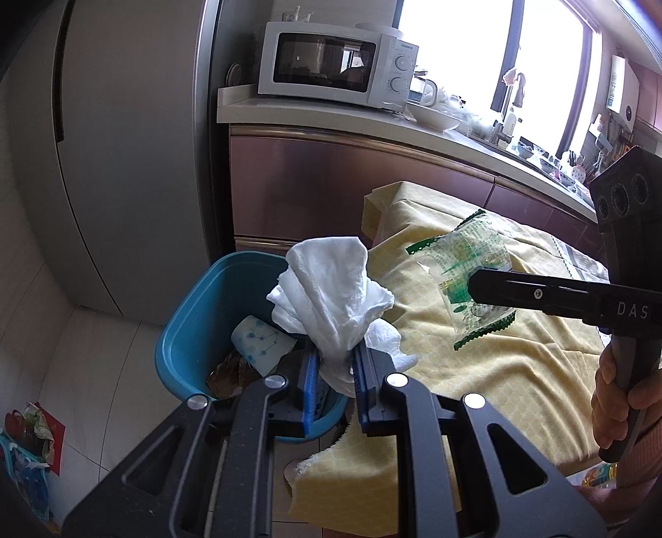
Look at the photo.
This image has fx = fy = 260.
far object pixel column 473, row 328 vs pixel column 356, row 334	Pixel column 473, row 328.
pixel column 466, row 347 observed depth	7.3 in.
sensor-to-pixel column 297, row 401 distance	2.9 in.
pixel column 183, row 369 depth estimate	8.7 in.
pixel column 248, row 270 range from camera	12.3 in.
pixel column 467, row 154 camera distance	21.5 in.
